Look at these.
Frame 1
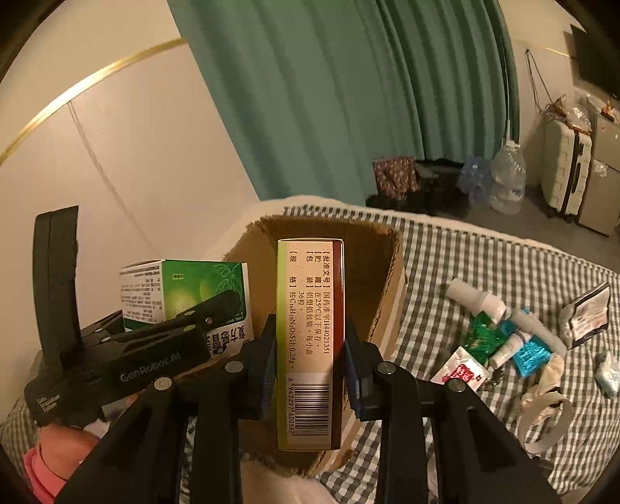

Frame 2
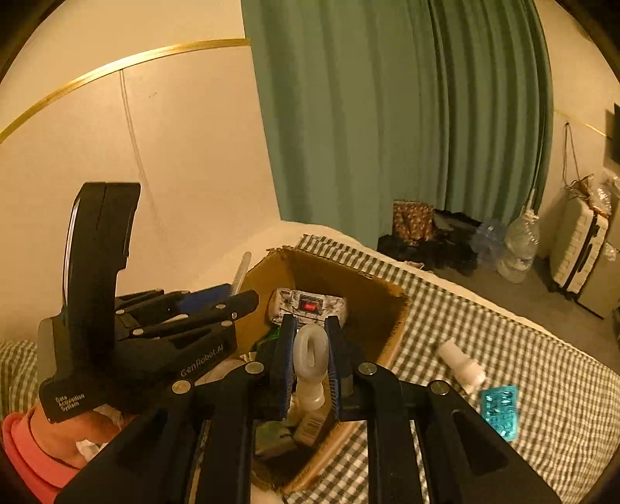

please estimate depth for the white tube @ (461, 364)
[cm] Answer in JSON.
{"estimate_cm": 26.3}
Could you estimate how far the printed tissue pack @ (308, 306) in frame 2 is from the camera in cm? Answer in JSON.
{"estimate_cm": 33.2}
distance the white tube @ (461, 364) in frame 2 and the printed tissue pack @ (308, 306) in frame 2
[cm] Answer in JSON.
{"estimate_cm": 24.0}
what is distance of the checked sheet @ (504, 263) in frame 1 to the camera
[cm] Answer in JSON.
{"estimate_cm": 28.8}
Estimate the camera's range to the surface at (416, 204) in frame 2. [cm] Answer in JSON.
{"estimate_cm": 138.9}
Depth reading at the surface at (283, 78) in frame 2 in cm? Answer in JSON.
{"estimate_cm": 55.4}
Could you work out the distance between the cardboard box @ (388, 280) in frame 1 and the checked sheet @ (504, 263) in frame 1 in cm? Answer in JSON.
{"estimate_cm": 25.5}
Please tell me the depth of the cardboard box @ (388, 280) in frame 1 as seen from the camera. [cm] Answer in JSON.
{"estimate_cm": 20.1}
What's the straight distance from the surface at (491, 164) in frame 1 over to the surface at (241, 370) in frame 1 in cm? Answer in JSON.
{"estimate_cm": 157.1}
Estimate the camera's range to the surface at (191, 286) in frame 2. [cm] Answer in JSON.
{"estimate_cm": 51.5}
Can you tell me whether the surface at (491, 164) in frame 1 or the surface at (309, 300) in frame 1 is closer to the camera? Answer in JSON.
{"estimate": "surface at (309, 300) in frame 1"}
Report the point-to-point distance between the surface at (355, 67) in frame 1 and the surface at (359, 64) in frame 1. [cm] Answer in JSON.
{"estimate_cm": 7.8}
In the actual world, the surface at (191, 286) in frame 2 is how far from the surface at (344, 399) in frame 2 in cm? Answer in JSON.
{"estimate_cm": 53.6}
